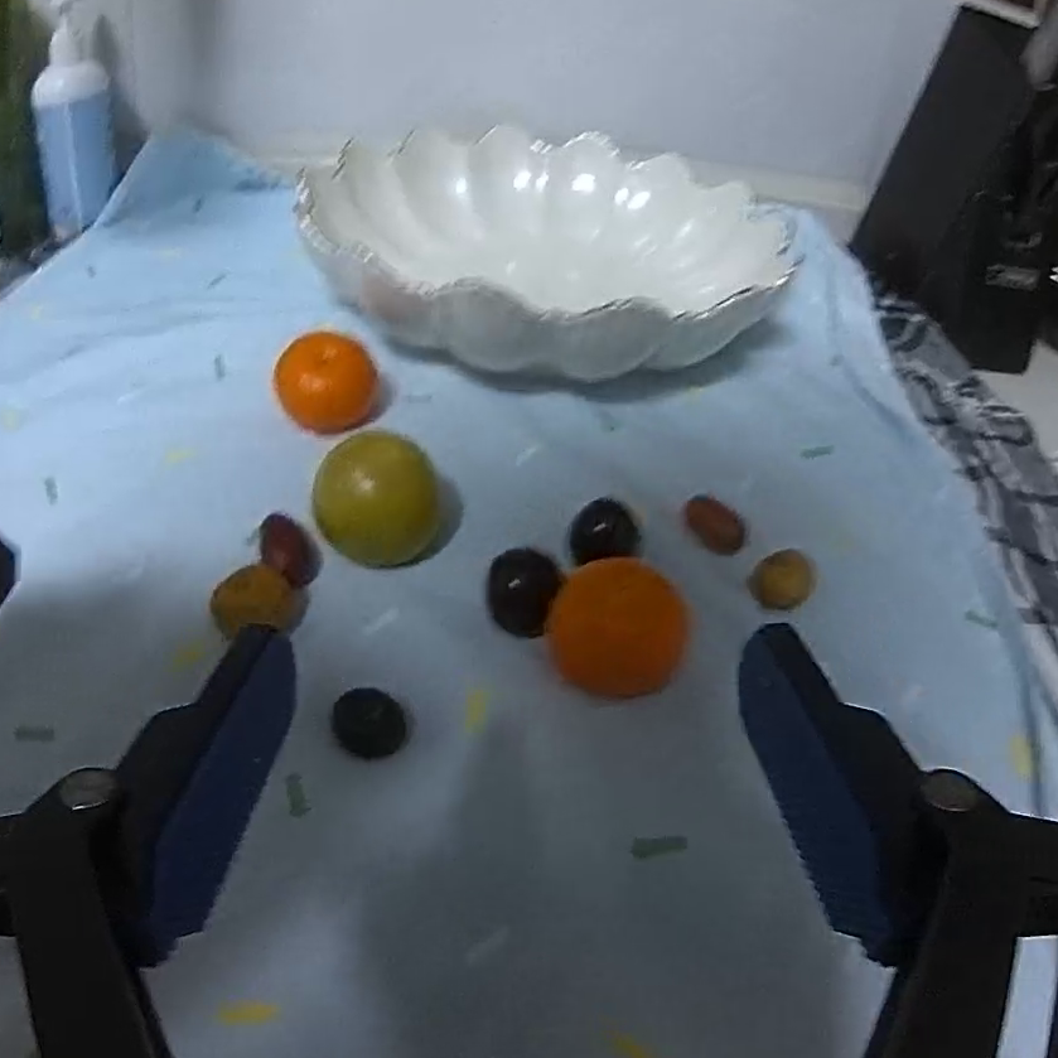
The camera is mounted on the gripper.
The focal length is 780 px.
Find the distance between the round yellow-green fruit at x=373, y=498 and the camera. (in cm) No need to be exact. 26 cm from the camera.
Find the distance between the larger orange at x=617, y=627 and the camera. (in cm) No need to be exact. 23 cm from the camera.
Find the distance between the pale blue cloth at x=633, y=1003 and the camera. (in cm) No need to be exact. 15 cm from the camera.
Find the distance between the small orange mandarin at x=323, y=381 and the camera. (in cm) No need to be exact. 32 cm from the camera.
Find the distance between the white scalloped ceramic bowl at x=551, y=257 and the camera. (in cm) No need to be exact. 50 cm from the camera.
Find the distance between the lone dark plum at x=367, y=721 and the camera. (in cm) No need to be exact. 21 cm from the camera.
